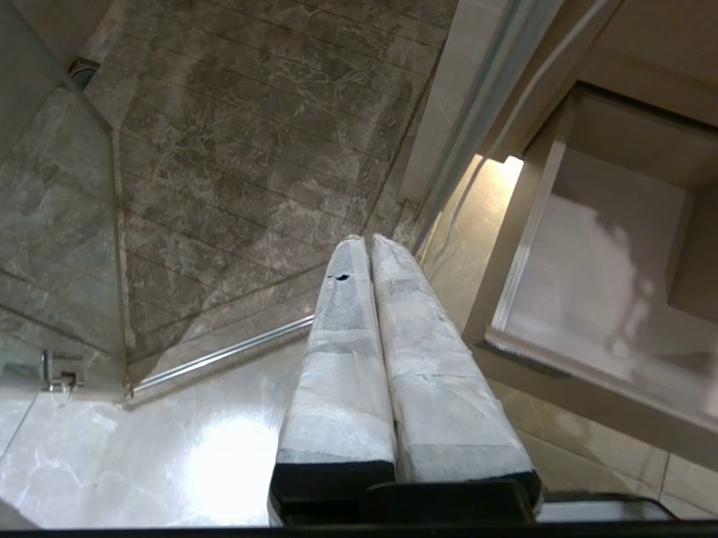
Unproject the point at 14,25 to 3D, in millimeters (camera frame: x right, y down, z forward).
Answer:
(-462, -328, 616)

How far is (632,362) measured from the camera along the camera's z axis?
28.35 inches

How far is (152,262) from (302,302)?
0.983ft

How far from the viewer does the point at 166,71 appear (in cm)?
102.5

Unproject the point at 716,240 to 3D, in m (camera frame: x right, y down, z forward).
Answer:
(0.465, -0.038, 0.666)

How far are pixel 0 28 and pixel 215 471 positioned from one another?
0.743 m

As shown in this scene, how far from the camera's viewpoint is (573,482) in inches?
35.95

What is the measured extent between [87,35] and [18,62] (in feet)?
1.561

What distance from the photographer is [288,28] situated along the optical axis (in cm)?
108.4

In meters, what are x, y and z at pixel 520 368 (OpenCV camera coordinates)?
(0.186, 0.115, 0.579)

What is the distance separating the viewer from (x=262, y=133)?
39.74 inches

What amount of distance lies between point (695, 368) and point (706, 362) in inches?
0.79

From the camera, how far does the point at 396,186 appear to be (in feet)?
3.314

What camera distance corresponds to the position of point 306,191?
985mm

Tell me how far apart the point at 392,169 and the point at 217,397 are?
1.865ft

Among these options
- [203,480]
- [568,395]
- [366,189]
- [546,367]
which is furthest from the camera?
[366,189]

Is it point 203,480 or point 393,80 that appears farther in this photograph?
point 393,80

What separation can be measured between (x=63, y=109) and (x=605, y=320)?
2.928ft

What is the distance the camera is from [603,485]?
3.019 ft

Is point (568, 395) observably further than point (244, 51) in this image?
No

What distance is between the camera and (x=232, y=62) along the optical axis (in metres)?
1.047

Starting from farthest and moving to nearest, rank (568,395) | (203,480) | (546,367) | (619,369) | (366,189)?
(366,189), (203,480), (619,369), (568,395), (546,367)
